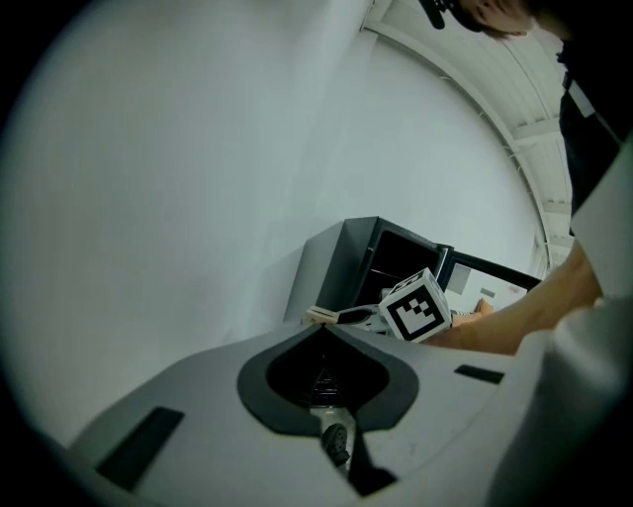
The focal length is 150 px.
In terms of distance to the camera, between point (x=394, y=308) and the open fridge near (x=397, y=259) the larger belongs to the open fridge near (x=397, y=259).
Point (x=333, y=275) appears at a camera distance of 71.8 centimeters.
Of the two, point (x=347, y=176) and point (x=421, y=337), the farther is point (x=347, y=176).
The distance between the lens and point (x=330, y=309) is 63.0 centimeters.
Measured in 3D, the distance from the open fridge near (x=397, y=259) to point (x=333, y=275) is 30.1 centimeters.
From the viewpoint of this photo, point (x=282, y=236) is 71.1 centimeters away.
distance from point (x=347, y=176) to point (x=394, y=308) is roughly 76.3 centimeters
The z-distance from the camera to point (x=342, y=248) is 70.8 centimeters.
